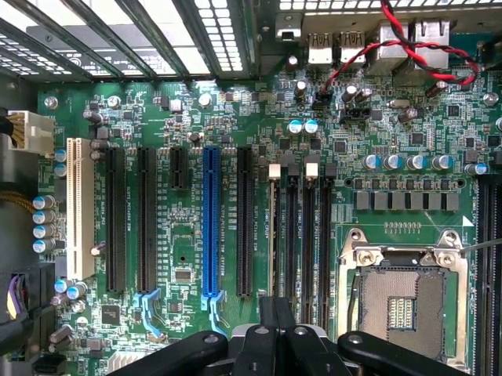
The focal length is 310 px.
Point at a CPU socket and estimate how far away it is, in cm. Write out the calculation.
Location: (404, 302)
Edge pixels: (337, 295), (466, 299)
Size in pixels = √((466 − 337)² + (299 − 295)²) = 129 px
True size ≈ 7.8 cm
Distance from the camera = focal length × true size ÷ size in pixels = 310 × 7.8 ÷ 129 = 18.7 cm
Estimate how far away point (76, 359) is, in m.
0.201
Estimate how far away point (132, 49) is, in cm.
15.4
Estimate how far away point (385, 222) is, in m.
0.187
